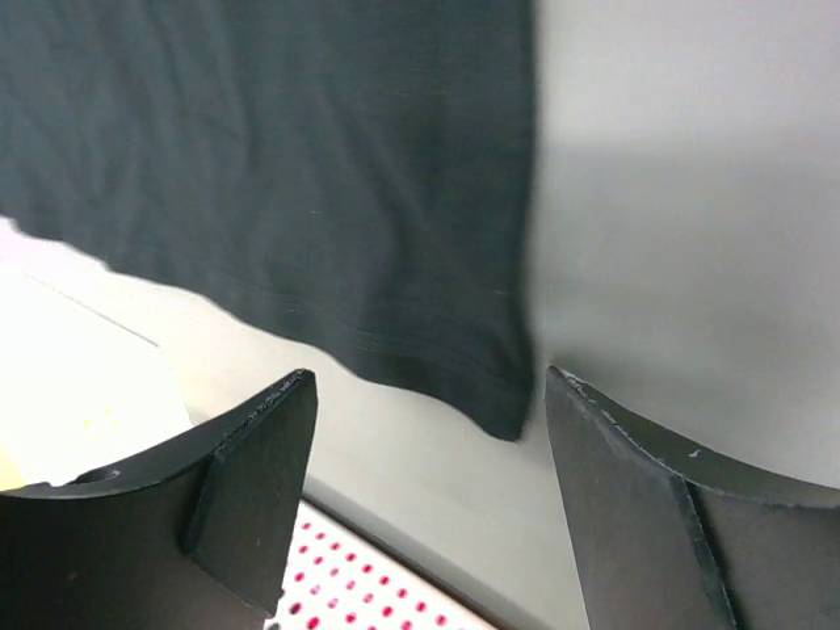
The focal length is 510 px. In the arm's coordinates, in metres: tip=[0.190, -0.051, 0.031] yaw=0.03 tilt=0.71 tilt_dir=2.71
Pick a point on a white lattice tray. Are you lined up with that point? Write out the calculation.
White lattice tray: at (343, 583)
Spot straight below the gripper: (466, 351)
Offset right in the image ≈ -0.046 m
Offset up in the image ≈ -0.144 m
Image right, in the arm's axes = (cos(yaw), sin(yaw)) = (cos(0.03), sin(0.03)) = (1.000, 0.030)
Image up, in the arm's axes = (-sin(yaw), cos(yaw)) = (-0.030, 1.000)
Move = offset right × image right + offset up × image up = -0.046 × (1.000, 0.030) + (-0.144) × (-0.030, 1.000) = (-0.042, -0.145) m
Goal = tip + move = (0.190, -0.051) + (-0.042, -0.145) = (0.148, -0.196) m
Length of the move = √((-0.042)² + (-0.145)²) = 0.151 m
Lined up (within 0.02 m)? 0.151 ≥ 0.02, so no
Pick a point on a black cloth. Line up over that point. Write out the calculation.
Black cloth: at (310, 164)
Spot straight below the gripper: (466, 351)
Offset right in the image ≈ -0.063 m
Offset up in the image ≈ 0.048 m
Image right, in the arm's axes = (cos(yaw), sin(yaw)) = (cos(0.03), sin(0.03)) = (1.000, 0.030)
Image up, in the arm's axes = (-sin(yaw), cos(yaw)) = (-0.030, 1.000)
Move = offset right × image right + offset up × image up = -0.063 × (1.000, 0.030) + 0.048 × (-0.030, 1.000) = (-0.064, 0.046) m
Goal = tip + move = (0.190, -0.051) + (-0.064, 0.046) = (0.126, -0.005) m
Length of the move = √((-0.064)² + 0.046²) = 0.079 m
Lined up to begin with (within 0.02 m)? 0.079 ≥ 0.02, so no
